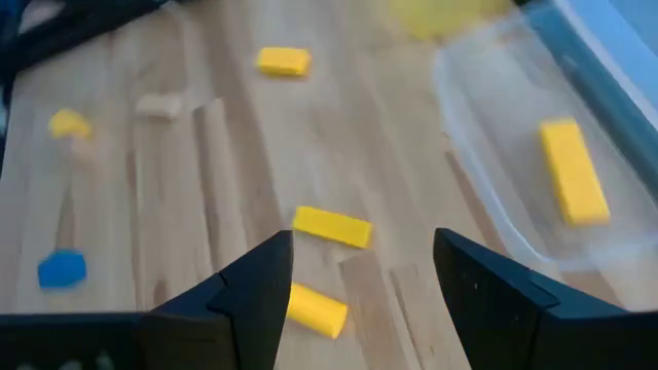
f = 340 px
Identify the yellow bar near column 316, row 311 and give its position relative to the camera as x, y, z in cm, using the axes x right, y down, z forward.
[-1.6, 10.9, 29.0]
